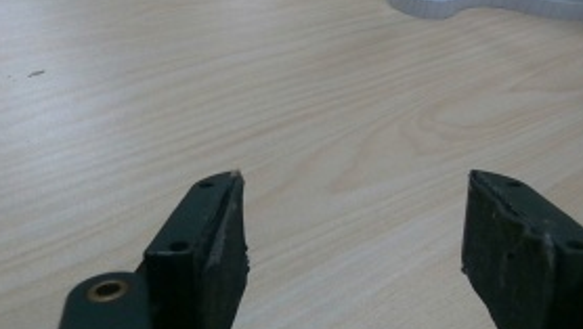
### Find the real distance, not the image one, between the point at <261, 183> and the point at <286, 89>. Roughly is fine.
0.08 meters

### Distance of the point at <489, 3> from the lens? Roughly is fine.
0.38 meters

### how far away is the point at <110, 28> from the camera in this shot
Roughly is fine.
0.30 meters

